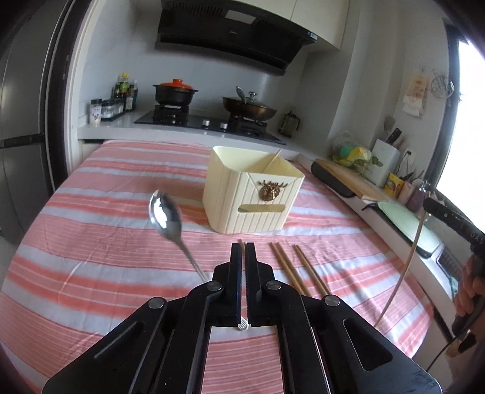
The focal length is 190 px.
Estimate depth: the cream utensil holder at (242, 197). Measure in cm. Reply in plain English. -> From the viewpoint of this photo, the cream utensil holder at (242, 197) is 29.7 centimeters away.
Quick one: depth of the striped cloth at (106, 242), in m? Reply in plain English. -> Measured from the camera, the striped cloth at (106, 242) is 0.232 meters away.
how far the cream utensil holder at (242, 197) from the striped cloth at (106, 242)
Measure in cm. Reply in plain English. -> The vector from the cream utensil holder at (242, 197) to the striped cloth at (106, 242) has a length of 23.3 centimeters.
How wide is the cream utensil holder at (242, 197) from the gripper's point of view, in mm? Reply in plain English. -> The true width of the cream utensil holder at (242, 197) is 175 millimeters.
